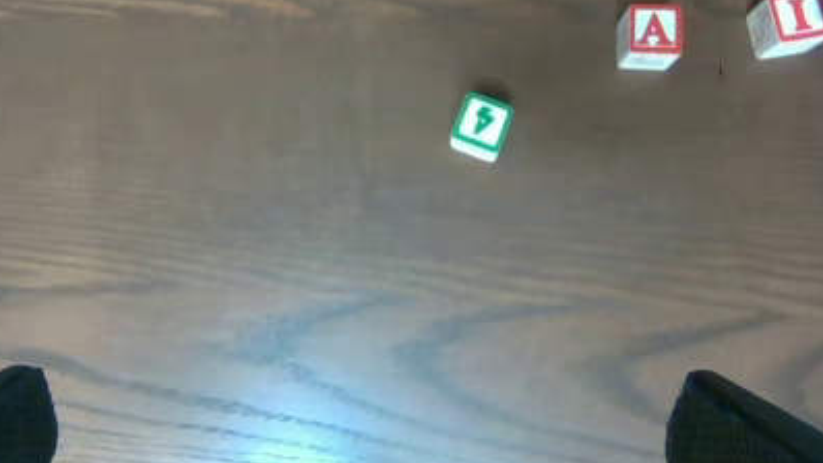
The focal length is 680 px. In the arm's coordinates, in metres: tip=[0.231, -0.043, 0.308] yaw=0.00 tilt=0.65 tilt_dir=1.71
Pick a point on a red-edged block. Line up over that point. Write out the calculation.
Red-edged block: at (793, 27)
Spot straight below the gripper: (409, 316)
Offset right in the image ≈ 0.219 m
Offset up in the image ≈ 0.162 m
Image right, in the arm's axes = (cos(yaw), sin(yaw)) = (cos(0.00), sin(0.00)) = (1.000, 0.000)
Image up, in the arm's axes = (-sin(yaw), cos(yaw)) = (0.000, 1.000)
Move = offset right · image right + offset up · image up = 0.219 · (1.000, 0.000) + 0.162 · (0.000, 1.000) = (0.219, 0.162) m
Goal = tip + move = (0.231, -0.043) + (0.219, 0.162) = (0.450, 0.119) m
Length of the move = √(0.219² + 0.162²) = 0.272 m
Lined up already (within 0.02 m)? 0.272 ≥ 0.02, so no
